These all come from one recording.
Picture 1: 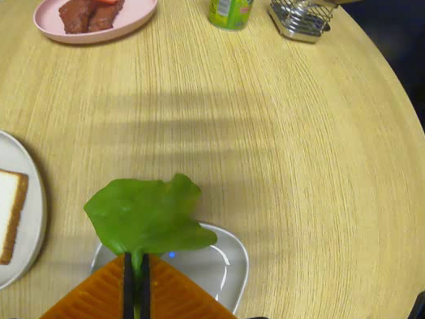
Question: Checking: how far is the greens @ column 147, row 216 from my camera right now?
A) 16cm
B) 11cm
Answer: A

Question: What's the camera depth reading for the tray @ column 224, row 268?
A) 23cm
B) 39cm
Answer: A

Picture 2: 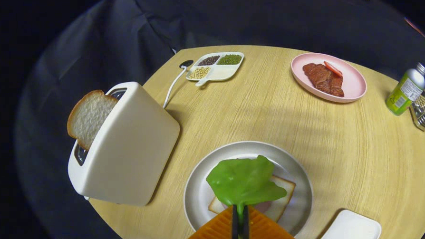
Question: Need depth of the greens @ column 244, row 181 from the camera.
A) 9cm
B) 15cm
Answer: B

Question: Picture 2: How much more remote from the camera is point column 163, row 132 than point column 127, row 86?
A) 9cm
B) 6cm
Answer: B

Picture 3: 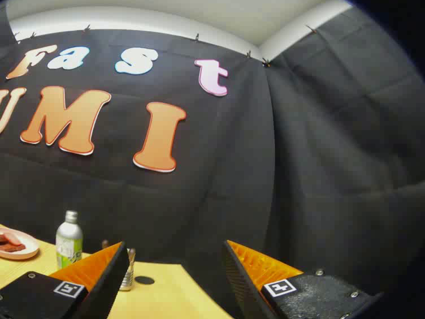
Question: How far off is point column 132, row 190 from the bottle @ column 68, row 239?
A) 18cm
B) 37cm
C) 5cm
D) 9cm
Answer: B

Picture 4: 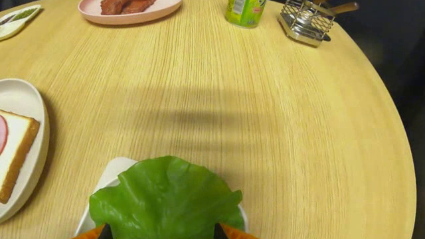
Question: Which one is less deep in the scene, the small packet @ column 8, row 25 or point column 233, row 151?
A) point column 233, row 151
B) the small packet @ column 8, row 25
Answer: A

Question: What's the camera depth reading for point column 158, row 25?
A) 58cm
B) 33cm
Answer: B

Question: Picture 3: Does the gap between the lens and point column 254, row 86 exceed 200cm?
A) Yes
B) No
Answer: B

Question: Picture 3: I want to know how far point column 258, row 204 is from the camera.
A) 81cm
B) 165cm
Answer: A

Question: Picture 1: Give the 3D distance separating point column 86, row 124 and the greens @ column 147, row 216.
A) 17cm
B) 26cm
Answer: A

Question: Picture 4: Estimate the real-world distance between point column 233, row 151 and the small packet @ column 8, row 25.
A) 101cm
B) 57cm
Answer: B

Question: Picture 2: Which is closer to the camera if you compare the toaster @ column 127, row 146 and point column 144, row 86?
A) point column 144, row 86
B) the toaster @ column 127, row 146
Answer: B

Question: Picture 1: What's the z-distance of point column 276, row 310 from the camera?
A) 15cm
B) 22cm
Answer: B

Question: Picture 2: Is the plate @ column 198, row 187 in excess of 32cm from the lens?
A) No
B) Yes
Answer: A

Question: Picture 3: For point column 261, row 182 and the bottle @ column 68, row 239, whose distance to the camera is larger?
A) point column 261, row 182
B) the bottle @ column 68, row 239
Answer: A

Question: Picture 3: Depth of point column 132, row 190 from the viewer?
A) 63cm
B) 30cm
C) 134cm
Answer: A

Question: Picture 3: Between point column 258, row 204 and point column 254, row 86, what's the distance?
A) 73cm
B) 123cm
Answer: A

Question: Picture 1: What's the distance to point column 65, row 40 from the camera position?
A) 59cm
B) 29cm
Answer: B

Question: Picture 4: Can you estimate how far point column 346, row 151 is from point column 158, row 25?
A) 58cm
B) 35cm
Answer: B

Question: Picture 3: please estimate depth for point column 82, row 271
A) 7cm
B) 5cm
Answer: A

